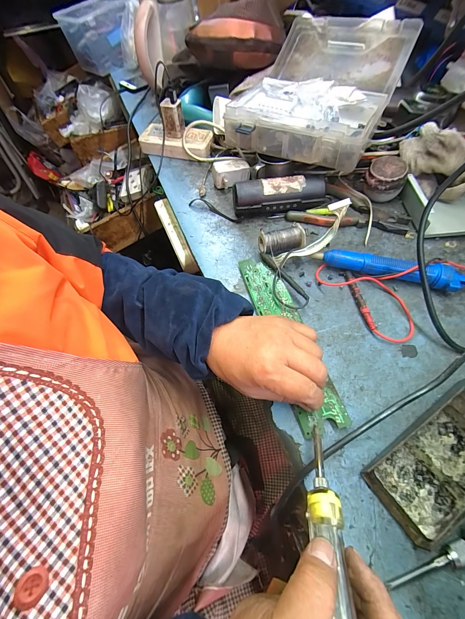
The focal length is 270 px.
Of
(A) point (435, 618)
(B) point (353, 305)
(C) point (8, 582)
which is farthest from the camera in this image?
(B) point (353, 305)

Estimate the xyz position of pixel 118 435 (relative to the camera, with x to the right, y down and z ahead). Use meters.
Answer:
(-0.088, 0.097, 0.206)

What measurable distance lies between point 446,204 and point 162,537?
0.622 meters

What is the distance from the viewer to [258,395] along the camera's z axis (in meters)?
0.274

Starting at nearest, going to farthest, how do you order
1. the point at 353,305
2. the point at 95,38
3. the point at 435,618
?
the point at 435,618
the point at 353,305
the point at 95,38

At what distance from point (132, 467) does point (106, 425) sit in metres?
0.040

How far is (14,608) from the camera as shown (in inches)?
5.45

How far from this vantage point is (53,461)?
0.169 meters

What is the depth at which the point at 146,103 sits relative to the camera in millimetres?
716

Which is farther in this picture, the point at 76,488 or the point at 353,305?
the point at 353,305

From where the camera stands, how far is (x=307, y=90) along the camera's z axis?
410mm

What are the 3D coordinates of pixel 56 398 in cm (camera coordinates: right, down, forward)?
(-11.7, 6.0, 17.8)

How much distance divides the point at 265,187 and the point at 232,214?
72 mm

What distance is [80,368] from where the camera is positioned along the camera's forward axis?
0.652 feet

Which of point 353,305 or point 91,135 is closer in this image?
point 353,305

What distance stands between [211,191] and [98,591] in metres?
0.535

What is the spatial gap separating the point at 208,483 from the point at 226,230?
0.365 meters

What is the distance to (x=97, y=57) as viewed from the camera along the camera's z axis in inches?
32.74

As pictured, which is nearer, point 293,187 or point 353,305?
point 353,305

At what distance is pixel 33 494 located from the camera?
156 millimetres

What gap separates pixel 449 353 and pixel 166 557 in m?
0.383

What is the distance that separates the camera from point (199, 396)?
398 mm

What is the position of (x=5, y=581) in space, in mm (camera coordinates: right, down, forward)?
(-117, 141, 138)
